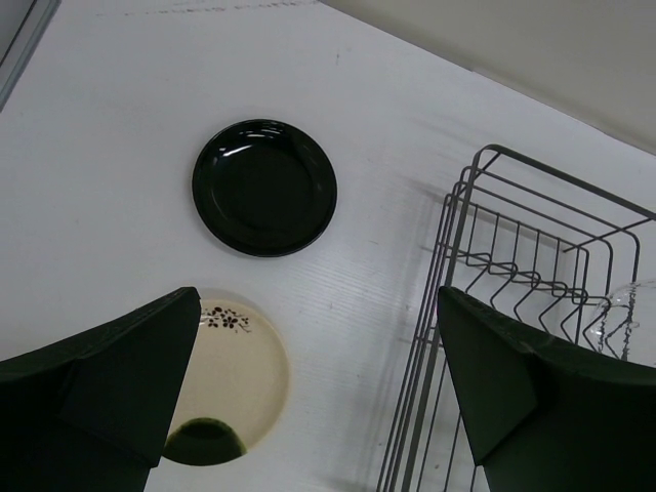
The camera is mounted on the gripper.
[request] Locate the black plate and estimate the distance from the camera (inches).
[reply] (264, 187), 16.9 in
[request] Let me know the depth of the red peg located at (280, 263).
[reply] I don't see a red peg.
[request] Is the gap between the camera and the rack located at (492, 265) smaller than 30 in?
[reply] Yes.
[request] Where in the image can you see the cream-tan plate?
[reply] (232, 379)
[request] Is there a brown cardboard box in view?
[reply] No.
